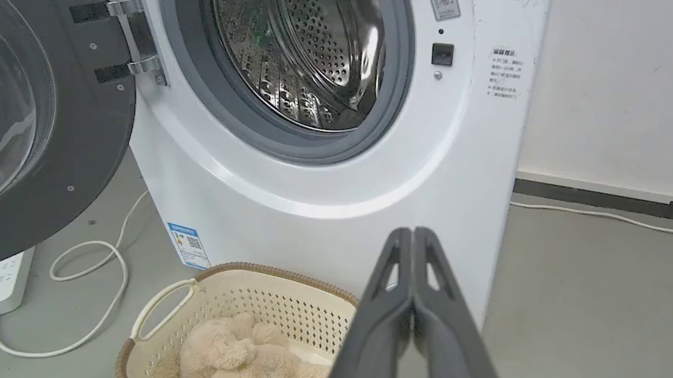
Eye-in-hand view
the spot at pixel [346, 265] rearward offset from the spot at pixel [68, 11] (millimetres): 114
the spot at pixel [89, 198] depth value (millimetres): 601
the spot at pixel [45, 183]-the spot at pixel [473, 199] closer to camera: spot at pixel [473, 199]
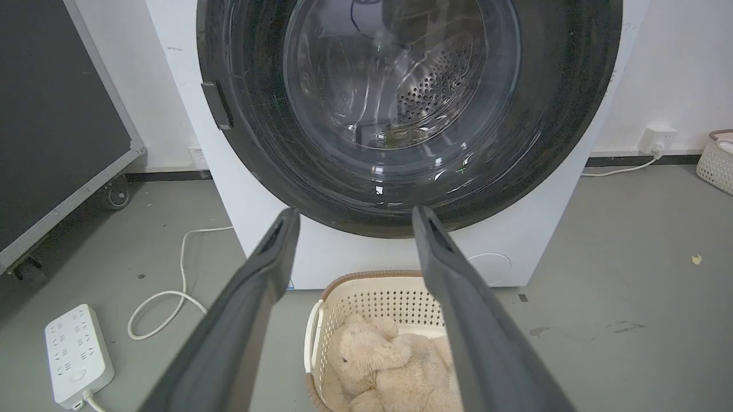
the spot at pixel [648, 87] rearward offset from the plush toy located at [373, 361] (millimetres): 437
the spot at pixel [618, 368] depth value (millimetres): 499
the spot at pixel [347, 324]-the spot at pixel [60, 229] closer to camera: spot at pixel [347, 324]
